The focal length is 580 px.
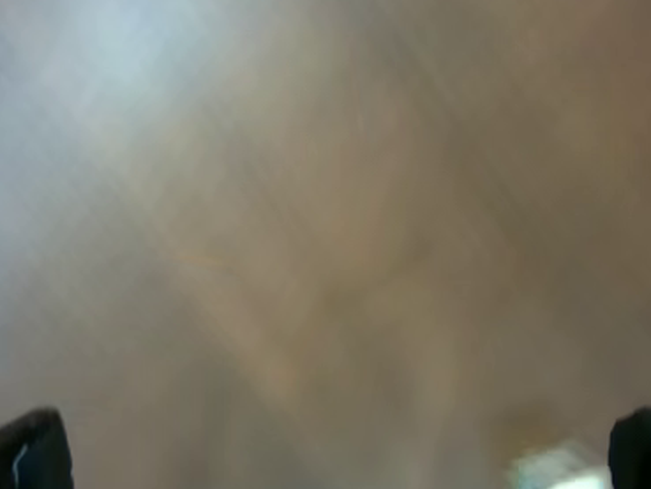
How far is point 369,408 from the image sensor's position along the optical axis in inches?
10.53

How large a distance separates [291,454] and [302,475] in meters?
0.012

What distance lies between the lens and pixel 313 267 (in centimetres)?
25.8

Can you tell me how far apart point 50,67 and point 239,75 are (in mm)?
75

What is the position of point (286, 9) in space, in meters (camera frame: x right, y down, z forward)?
(-0.017, -0.102, 0.249)

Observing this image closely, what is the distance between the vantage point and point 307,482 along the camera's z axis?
26.5cm

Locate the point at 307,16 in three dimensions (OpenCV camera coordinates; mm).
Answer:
(-8, -100, 250)

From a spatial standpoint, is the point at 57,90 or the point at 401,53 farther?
the point at 401,53

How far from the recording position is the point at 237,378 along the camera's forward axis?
10.06 inches

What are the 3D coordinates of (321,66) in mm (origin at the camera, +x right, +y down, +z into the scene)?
(-1, -79, 253)

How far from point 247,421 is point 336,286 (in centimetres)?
7.1

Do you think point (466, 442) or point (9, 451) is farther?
point (466, 442)

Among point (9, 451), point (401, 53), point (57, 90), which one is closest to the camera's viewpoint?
point (9, 451)

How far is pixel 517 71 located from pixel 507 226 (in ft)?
0.245

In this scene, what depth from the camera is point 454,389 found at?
27.4 centimetres

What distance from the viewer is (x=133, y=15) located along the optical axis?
0.238 metres

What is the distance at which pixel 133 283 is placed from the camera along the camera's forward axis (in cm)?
24.5

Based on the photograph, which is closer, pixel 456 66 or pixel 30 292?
pixel 30 292

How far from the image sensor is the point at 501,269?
0.275m

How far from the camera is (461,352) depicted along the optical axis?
0.274m

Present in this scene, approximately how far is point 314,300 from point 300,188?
0.051 meters

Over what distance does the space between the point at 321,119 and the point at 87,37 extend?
10.1cm

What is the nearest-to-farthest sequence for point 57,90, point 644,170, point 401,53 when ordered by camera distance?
1. point 57,90
2. point 401,53
3. point 644,170
